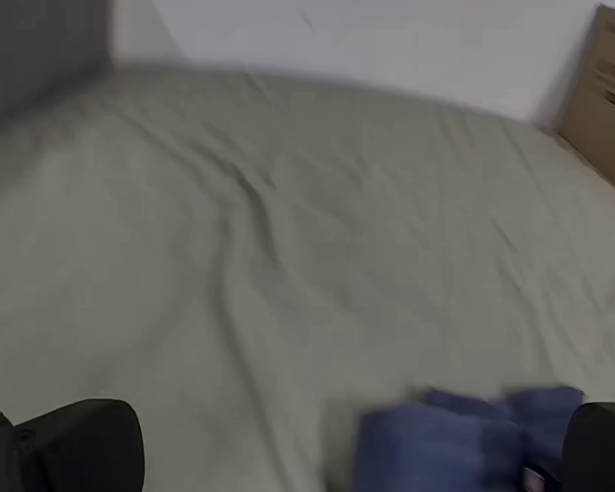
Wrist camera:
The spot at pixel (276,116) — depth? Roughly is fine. Approximately 702 mm.
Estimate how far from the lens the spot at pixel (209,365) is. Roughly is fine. Looks like 278 mm.
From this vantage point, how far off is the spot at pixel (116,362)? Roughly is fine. Roughly 263 mm.
